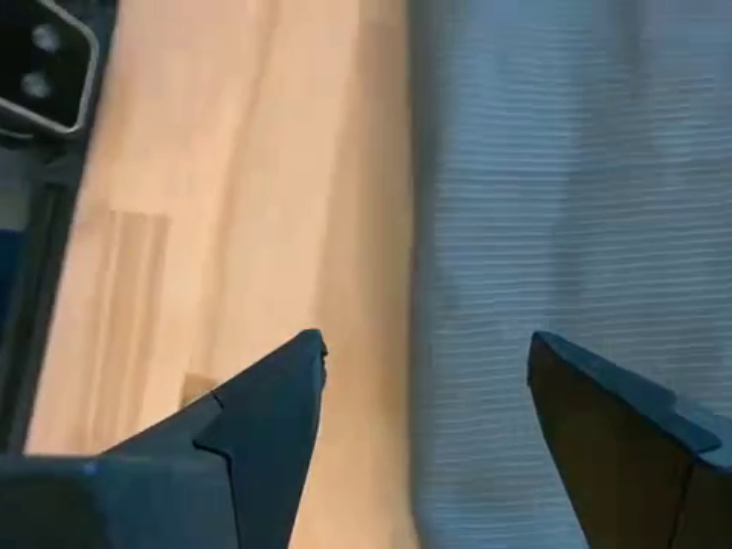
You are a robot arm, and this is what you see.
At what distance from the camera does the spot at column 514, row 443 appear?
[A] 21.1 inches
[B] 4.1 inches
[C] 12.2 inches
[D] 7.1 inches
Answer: D
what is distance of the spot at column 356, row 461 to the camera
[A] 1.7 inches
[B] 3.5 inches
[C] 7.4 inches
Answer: C
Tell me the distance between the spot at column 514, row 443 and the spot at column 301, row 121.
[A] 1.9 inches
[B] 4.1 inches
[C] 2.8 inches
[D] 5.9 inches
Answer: D
